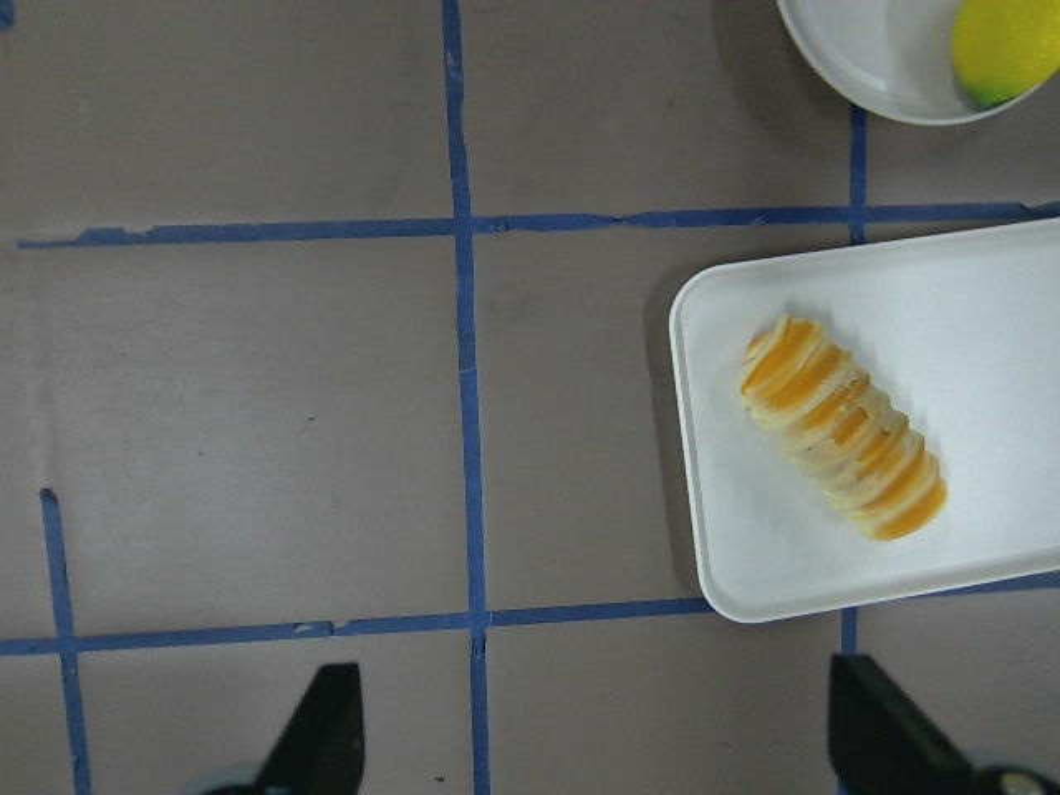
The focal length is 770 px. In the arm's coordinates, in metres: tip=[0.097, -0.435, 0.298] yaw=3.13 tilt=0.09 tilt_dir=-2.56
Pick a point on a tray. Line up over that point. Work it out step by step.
Tray: at (948, 315)
Spot straight below the gripper: (516, 463)
Offset right in the image ~ 0.268 m
Offset up in the image ~ 0.085 m
Image right, in the arm's axes = (cos(yaw), sin(yaw)) = (cos(3.13), sin(3.13)) = (-1.000, 0.012)
Image up, in the arm's axes = (-sin(yaw), cos(yaw)) = (-0.012, -1.000)
Move = offset right * image right + offset up * image up = 0.268 * (-1.000, 0.012) + 0.085 * (-0.012, -1.000) = (-0.269, -0.082) m
New position = tip + move = (0.097, -0.435) + (-0.269, -0.082) = (-0.172, -0.517) m
Distance to move = sqrt((-0.269)**2 + (-0.082)**2) = 0.281 m
Lined up already (within 0.02 m)? 0.281 >= 0.02, so no
